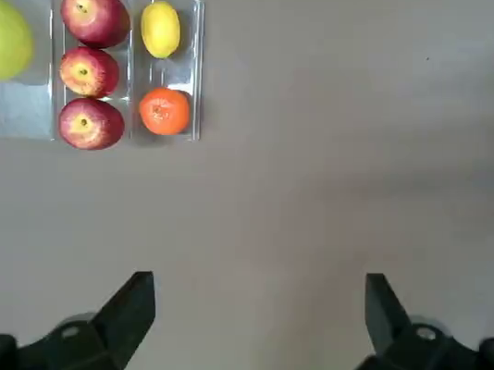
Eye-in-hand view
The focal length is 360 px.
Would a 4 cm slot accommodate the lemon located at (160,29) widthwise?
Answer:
No
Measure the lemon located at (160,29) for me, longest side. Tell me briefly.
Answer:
8.3 cm, roughly.
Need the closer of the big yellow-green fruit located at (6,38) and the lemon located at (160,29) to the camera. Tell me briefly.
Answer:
That's the big yellow-green fruit.
